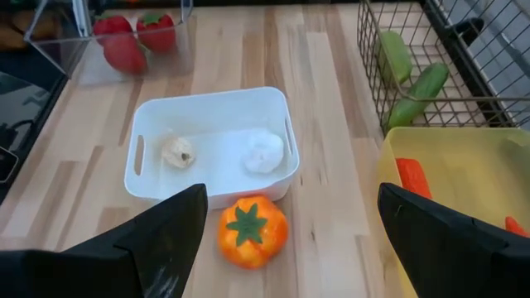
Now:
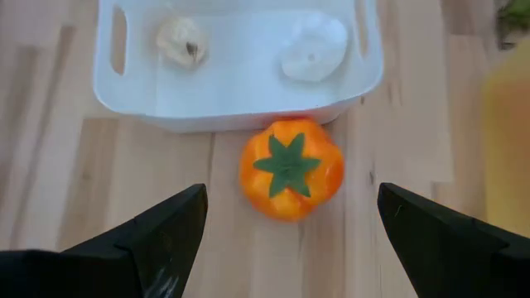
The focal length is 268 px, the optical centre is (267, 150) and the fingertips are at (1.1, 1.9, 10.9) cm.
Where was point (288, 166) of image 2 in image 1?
[248, 225]
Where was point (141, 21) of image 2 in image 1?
[152, 141]
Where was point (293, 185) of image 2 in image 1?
[251, 237]
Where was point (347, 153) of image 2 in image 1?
[293, 221]
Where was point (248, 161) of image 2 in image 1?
[222, 224]
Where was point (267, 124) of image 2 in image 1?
[236, 202]
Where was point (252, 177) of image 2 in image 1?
[225, 235]
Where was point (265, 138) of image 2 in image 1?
[233, 209]
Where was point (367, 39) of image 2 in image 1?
[291, 142]
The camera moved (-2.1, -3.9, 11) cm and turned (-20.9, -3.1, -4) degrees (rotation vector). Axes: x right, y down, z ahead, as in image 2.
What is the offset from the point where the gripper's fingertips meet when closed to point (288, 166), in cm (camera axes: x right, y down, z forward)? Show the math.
Match in image 1: (248, 225)
Lens distortion: small
Corrected for the turn = (248, 225) rotated by (20.9, 3.1, 4) degrees = (261, 124)
Disparity in y = 124 - 166 = -42 px
Pixels from centre = 124 - 150 = -26 px
Depth = (focal length * move down - pixels from centre * move ahead) / disparity = (268 * (-3.9) - (-26) * 11) / (-42) = (-1045.2 - (-286)) / (-42) = -759.2 / (-42) = 18.1 cm
Right of the camera = (x - centre x) * depth / focal length = (288 - 267) * 18.1 / 268 = 1.4 cm
Down from the camera = (y - centre y) * depth / focal length = (166 - 150) * 18.1 / 268 = 1.1 cm
From the fingertips = (right, down, depth) - fingertips = (1.4, 1.1, 18.1) - (1.1, 1.9, 10.9) = (0.3, -0.8, 7.2) cm
Would the fingertips close on that exact spot? no
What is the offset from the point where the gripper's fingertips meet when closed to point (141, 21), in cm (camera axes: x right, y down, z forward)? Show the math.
Match in image 1: (152, 141)
Lens distortion: small
Corrected for the turn = (152, 141) rotated by (20.9, 3.1, 4) degrees = (164, 30)
Disparity in x = 164 - 141 = 23 px
Pixels from centre = 164 - 267 = -103 px
Depth = (focal length * move right - pixels from centre * move ahead) / disparity = (268 * (-2.1) - (-103) * 11) / 23 = (-562.8 - (-1133)) / 23 = 570.2 / 23 = 24.8 cm
Right of the camera: about -11.8 cm
Down from the camera: about -12.1 cm
From the fingertips = (right, down, depth) - fingertips = (-11.8, -12.1, 24.8) - (1.1, 1.9, 10.9) = (-12.9, -14.0, 13.9) cm
Would the fingertips close on that exact spot? no
